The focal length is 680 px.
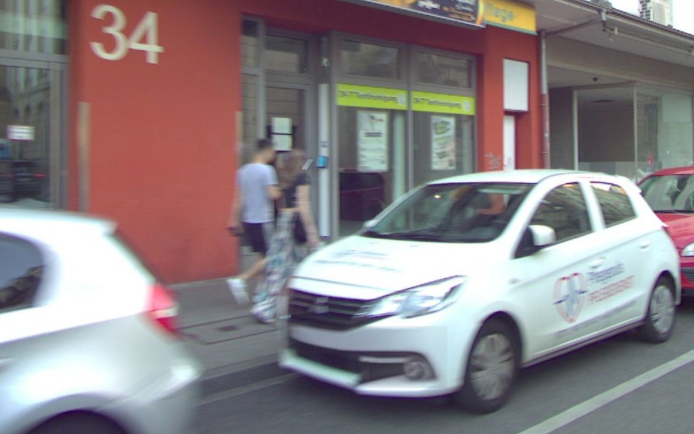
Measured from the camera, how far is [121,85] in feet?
23.8

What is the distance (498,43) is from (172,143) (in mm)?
6743

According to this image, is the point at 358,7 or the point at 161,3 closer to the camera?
the point at 161,3

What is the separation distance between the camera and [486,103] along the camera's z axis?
11.9m

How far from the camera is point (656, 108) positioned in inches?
902

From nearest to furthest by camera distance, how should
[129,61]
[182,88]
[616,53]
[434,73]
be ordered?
[129,61] → [182,88] → [434,73] → [616,53]

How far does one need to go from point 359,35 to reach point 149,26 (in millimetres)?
3474

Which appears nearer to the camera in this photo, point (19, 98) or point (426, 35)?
point (19, 98)

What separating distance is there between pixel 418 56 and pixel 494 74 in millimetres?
1859

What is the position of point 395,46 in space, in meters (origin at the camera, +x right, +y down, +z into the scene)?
(0.77, -2.64, 10.71)

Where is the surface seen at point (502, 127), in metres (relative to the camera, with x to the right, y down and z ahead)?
(2.77, -1.56, 12.15)

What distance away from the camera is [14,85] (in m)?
9.40

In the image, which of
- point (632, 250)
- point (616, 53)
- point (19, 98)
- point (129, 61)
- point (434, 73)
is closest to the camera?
point (632, 250)

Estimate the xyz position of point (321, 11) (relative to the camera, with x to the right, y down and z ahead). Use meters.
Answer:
(-0.35, -2.72, 9.12)

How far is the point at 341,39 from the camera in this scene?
9.60 metres

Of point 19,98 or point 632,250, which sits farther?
point 19,98

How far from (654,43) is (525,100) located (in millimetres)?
4783

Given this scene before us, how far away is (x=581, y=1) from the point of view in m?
11.5

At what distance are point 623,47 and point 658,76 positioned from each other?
1.86 meters

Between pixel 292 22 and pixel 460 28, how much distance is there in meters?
3.39

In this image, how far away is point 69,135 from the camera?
722 centimetres

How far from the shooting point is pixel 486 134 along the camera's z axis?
11889mm

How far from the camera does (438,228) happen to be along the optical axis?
523cm
